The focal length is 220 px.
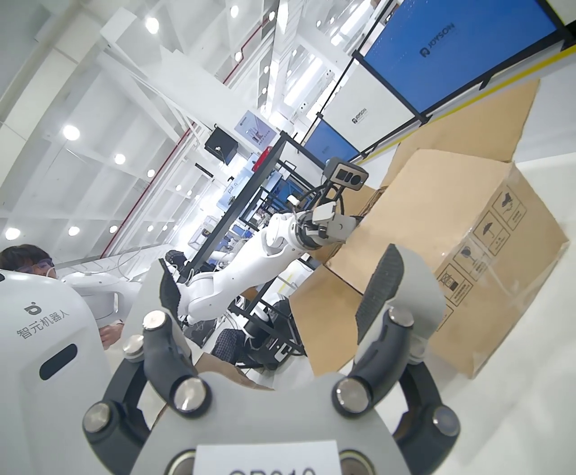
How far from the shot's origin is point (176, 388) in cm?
6.2

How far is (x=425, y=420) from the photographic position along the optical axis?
63 millimetres

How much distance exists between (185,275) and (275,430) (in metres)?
0.984

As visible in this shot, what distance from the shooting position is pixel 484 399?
0.248 m

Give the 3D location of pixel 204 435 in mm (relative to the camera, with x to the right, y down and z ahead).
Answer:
(-19, 50, 53)

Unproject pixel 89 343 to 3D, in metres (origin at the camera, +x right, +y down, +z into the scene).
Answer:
(-0.331, 0.183, 0.356)

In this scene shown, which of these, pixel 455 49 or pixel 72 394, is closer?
pixel 72 394

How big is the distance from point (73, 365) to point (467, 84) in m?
3.008

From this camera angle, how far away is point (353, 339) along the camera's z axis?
0.961 feet

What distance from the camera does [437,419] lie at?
6.2 centimetres

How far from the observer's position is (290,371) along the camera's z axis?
1523 mm

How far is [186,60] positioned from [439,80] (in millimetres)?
4028

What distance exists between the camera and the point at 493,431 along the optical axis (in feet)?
0.720

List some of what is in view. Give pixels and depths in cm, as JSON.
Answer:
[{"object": "box", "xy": [472, 252], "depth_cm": 24.9}]

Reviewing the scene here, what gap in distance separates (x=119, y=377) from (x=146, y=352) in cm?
1.3

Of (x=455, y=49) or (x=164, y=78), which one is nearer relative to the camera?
(x=455, y=49)

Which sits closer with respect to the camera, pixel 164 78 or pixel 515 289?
pixel 515 289

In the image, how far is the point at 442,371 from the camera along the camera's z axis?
0.314 m
